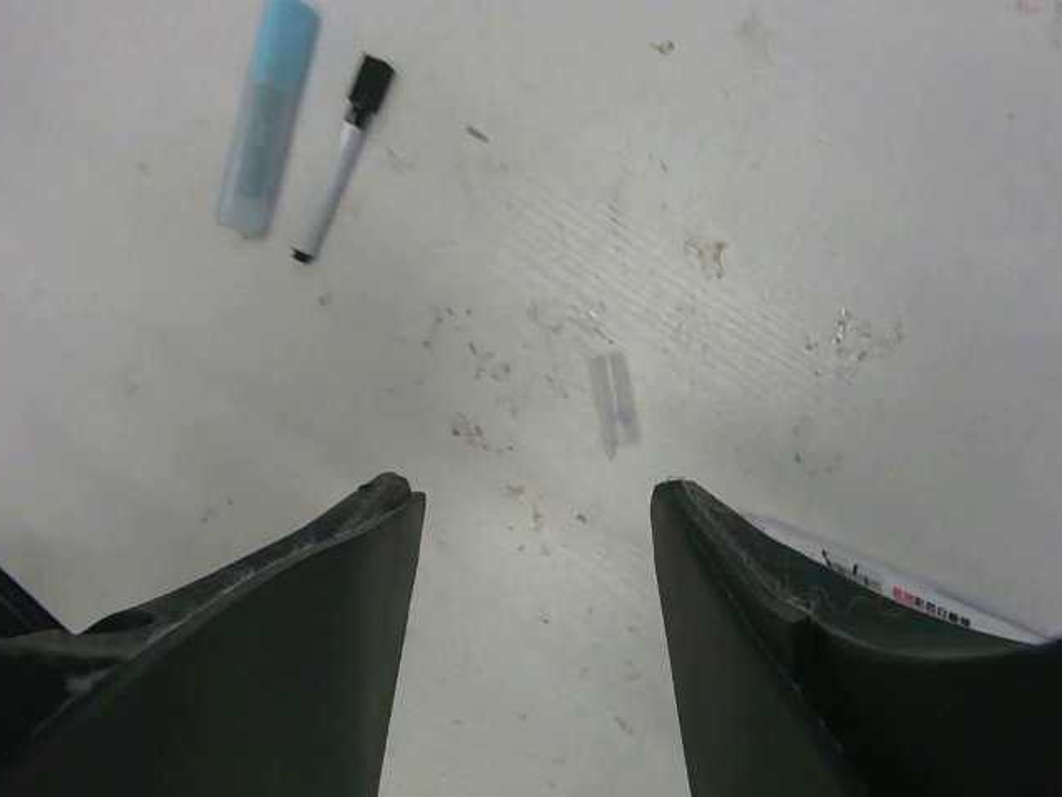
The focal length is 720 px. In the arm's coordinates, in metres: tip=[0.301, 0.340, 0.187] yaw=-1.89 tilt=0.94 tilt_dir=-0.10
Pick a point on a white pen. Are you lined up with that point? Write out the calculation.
White pen: pixel (374, 73)
Where the gripper would land if it went straight down: (648, 452)
Gap right in the picture ≈ -0.129 m
Gap up in the picture ≈ 0.180 m
Picture right, in the arm's axes = (cos(yaw), sin(yaw)) = (cos(-1.89), sin(-1.89)) = (-0.314, -0.949)
Picture up, in the arm's axes = (-sin(yaw), cos(yaw)) = (0.949, -0.314)
Move = gap right * picture right + gap up * picture up = -0.129 * (-0.314, -0.949) + 0.180 * (0.949, -0.314) = (0.211, 0.066) m
New position = tip + move = (0.301, 0.340) + (0.211, 0.066) = (0.512, 0.406) m
Distance to move = sqrt(0.211^2 + 0.066^2) = 0.221 m
Lined up (within 0.02 m)? 0.221 >= 0.02, so no
